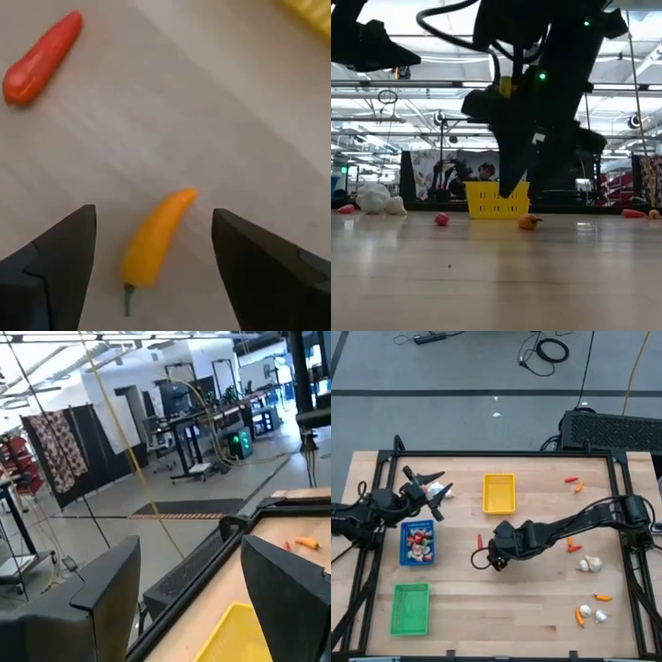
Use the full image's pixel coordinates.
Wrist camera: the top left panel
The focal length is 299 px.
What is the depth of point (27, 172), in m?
0.148
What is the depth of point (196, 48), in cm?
14.9
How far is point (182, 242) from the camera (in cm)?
14.2
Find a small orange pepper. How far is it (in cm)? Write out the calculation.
Pixel: (154, 241)
Opposite edges: (124, 298), (176, 192)
Size in the image = sqrt((176 - 124)^2 + (298 - 192)^2) = 118 px
Actual size: about 5.6 cm
Depth = focal length * actual size / size in the image = 299 * 5.6 / 118 = 14.2 cm
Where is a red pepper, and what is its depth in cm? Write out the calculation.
Pixel: (40, 58)
Opposite edges: (5, 100), (82, 23)
Size in the image = sqrt((82 - 5)^2 + (100 - 23)^2) = 109 px
Actual size: about 5.4 cm
Depth = focal length * actual size / size in the image = 299 * 5.4 / 109 = 14.8 cm
